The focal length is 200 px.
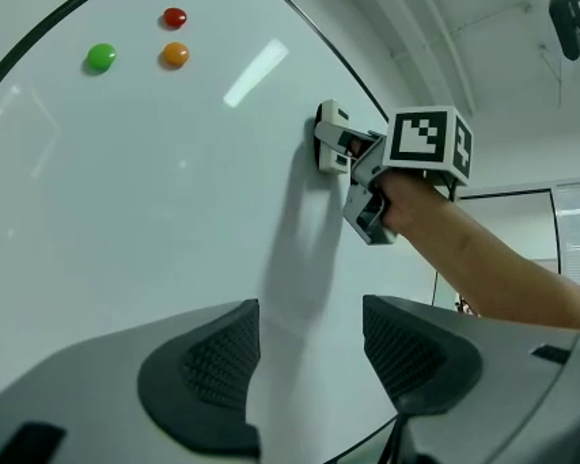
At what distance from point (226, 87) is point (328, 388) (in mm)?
503

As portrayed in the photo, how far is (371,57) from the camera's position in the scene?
4.084ft

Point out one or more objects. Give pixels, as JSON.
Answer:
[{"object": "board", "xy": [114, 213]}]

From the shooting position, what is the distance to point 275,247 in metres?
0.265

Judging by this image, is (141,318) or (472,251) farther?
(141,318)

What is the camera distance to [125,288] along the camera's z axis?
6.52 inches

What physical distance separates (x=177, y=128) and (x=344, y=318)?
38.0 cm

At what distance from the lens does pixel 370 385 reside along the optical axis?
1.404ft

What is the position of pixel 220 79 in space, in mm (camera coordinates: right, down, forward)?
(-89, -183, 205)

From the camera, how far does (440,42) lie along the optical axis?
112.9cm

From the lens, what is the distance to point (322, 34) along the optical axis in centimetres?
31.3

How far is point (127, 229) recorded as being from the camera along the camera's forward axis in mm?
165

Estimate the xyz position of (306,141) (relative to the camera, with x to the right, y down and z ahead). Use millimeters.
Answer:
(24, -138, 292)

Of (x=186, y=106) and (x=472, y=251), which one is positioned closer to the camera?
(x=472, y=251)

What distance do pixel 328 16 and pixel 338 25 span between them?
4.46 inches

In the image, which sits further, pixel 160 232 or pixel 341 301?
pixel 341 301

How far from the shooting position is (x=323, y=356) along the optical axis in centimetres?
32.5

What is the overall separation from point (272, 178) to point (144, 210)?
0.497 feet
